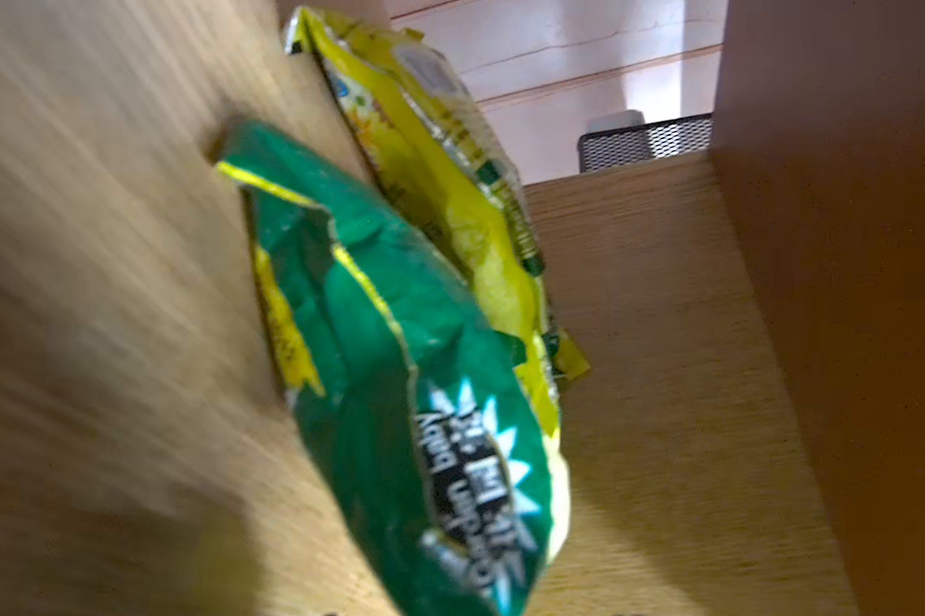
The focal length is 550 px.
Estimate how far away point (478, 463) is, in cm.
8.8
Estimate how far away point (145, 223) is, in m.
0.08
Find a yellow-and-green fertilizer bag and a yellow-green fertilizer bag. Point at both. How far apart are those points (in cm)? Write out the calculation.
Yellow-and-green fertilizer bag: pixel (447, 178), depth ~ 14.7 cm
Yellow-green fertilizer bag: pixel (447, 475), depth ~ 8.5 cm
Offset across the image ~ 5.9 cm
Depth offset = 14.7 - 8.5 = 6.2 cm
Total distance = sqrt(offset across the image**2 + depth offset**2) = sqrt(5.9**2 + 6.2**2) = 8.6 cm
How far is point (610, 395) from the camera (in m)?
0.23
